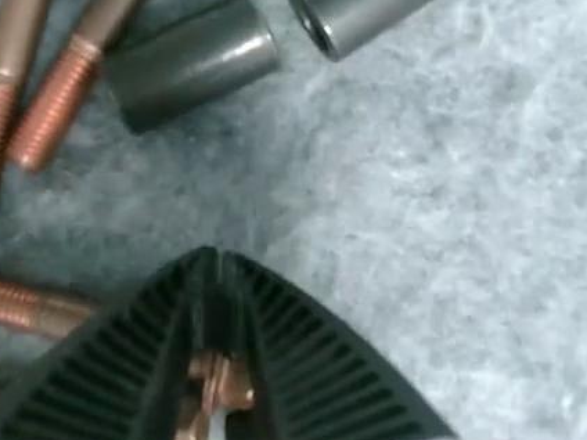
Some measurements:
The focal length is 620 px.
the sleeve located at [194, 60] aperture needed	1.7 cm
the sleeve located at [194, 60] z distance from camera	12.1 cm
